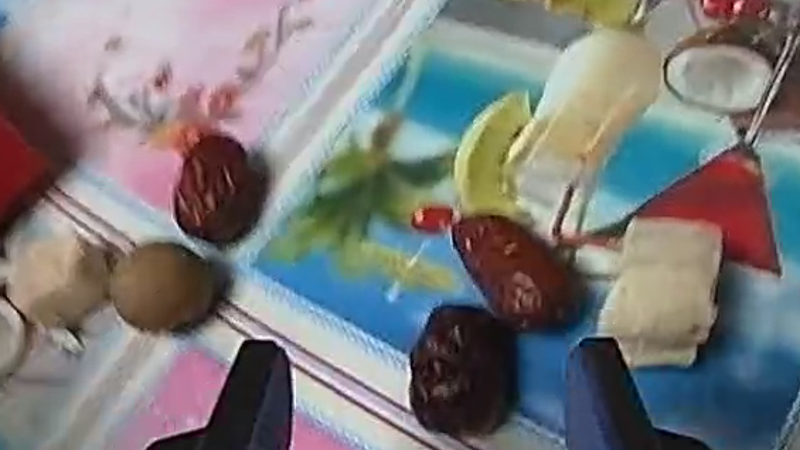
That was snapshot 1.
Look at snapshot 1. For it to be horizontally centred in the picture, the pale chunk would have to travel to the left.
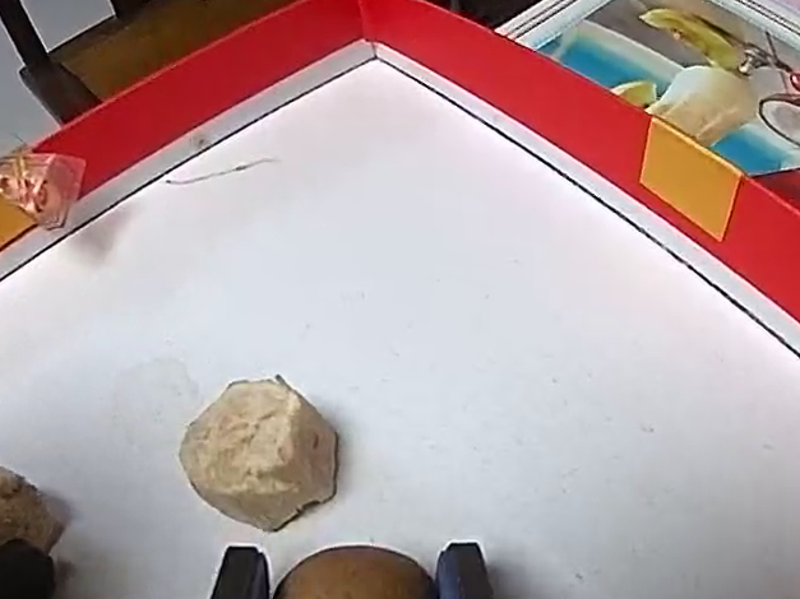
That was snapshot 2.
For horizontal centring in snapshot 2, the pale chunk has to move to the right.
